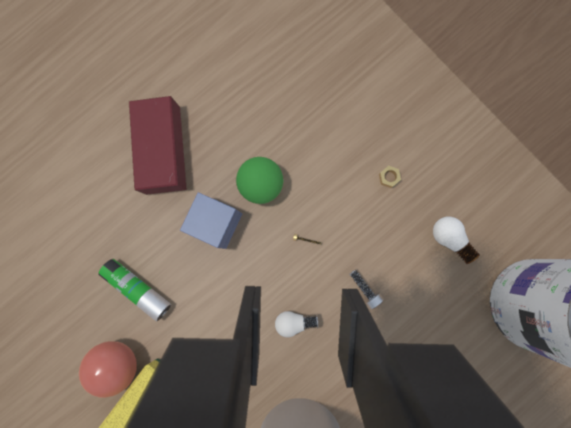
**Question:** Which way, and how far, should the hand shift sideways to be centered on the block at (211, 221) (cm)?
**Answer:** left: 6.1

**Question:** Give the up/down error between the gripper's forward axis and the bulb at (293, 323), measured in the wrist camera view. Measure in cm.
**Answer:** down: 9.1

**Question:** I'm the arm. In my wrist camera, how far is the ball at (259, 180) above or below where I'm pointing (cm)?
**Answer:** up: 2.4

**Question:** Self-check: in my camera frame, up or down to aim at the nut at (394, 172)?
**Answer:** up

**Question:** Compared with the jaws, is the bulb at (454, 238) on the left or the right?
**Answer:** right

**Question:** How far am I from the bolt at (366, 291), measured at the fingertips (cm)? Number only.
**Answer:** 21.9

